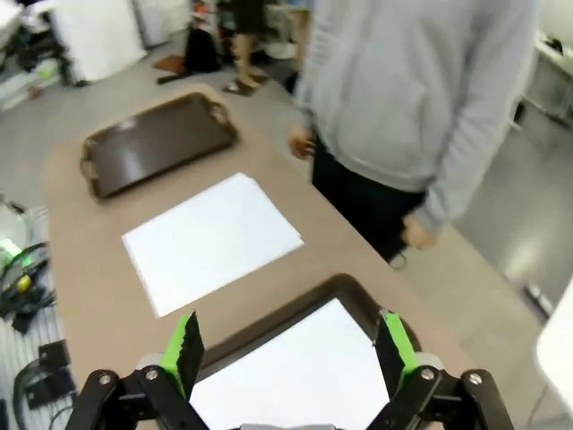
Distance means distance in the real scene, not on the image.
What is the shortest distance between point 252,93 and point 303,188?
2.15 meters

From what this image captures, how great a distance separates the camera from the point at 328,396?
43.1 centimetres

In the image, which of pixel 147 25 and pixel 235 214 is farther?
pixel 147 25

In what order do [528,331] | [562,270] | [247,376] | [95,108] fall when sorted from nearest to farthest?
1. [247,376]
2. [528,331]
3. [562,270]
4. [95,108]

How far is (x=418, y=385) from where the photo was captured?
8.1cm

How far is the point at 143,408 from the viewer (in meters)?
0.09

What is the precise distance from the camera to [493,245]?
5.389 feet

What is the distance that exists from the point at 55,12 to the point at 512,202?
448.3cm

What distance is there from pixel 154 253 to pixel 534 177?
266.9 cm

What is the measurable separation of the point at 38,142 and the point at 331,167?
2.90 meters

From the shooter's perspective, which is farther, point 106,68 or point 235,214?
point 106,68

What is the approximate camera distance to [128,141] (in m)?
0.80

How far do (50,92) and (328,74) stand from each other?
3975 millimetres

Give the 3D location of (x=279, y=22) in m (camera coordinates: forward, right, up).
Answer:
(2.953, -0.086, 2.127)

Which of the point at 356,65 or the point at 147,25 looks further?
the point at 147,25

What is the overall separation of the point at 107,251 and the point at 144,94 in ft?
8.54

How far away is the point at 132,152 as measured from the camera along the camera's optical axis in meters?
0.77

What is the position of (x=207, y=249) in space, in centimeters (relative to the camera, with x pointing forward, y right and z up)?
(59.6, -15.2, -4.7)

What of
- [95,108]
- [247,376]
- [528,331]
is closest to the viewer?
[247,376]

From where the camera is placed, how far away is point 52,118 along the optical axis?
99.73 inches

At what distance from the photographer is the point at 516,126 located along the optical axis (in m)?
2.43

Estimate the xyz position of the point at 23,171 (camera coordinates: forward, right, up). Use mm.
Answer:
(2060, -2247, 450)

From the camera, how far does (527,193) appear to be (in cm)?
190.7
